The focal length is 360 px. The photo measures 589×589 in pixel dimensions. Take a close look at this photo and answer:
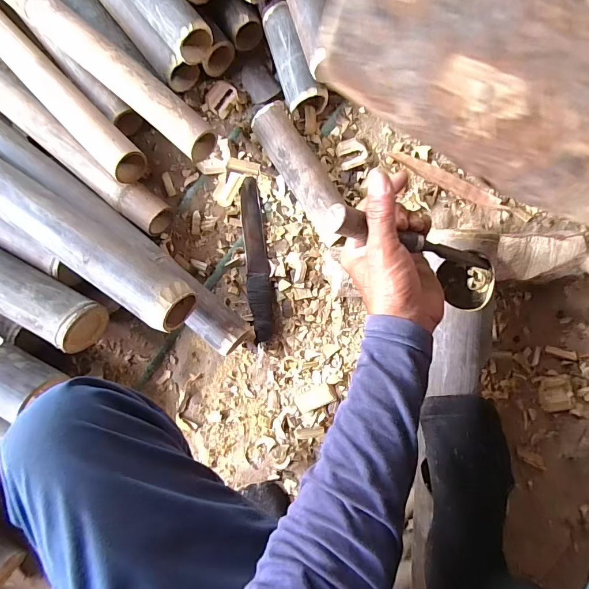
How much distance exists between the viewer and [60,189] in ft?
1.81

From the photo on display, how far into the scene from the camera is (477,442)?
16.09 inches

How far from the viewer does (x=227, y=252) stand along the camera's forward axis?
0.58 meters

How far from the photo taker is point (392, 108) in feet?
0.54

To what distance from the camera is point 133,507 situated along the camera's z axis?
0.955ft

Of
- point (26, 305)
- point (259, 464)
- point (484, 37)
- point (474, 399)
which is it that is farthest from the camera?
point (259, 464)

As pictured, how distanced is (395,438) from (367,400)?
0.04 meters

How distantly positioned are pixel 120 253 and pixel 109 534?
0.31 meters

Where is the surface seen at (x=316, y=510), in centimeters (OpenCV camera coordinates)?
(1.6, 16.1, 26.6)

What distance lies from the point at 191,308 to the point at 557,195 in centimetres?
43.2

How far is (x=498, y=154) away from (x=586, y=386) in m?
0.52

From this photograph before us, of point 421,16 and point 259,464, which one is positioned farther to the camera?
point 259,464

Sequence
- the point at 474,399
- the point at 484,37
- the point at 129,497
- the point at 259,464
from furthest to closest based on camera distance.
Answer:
the point at 259,464 → the point at 474,399 → the point at 129,497 → the point at 484,37

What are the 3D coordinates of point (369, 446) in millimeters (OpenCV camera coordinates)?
(58, 116, 275)

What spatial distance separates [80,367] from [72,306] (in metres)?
0.14

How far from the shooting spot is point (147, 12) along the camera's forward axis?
0.50 metres

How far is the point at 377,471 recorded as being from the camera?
0.886 ft

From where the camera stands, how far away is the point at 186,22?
1.584 feet

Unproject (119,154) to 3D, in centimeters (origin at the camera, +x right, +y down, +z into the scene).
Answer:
(-25.4, -20.3, 51.9)

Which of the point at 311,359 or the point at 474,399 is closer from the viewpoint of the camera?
the point at 474,399

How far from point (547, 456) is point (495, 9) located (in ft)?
1.91

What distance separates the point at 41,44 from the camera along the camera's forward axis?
1.914 ft

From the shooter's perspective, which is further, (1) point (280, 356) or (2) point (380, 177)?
(1) point (280, 356)
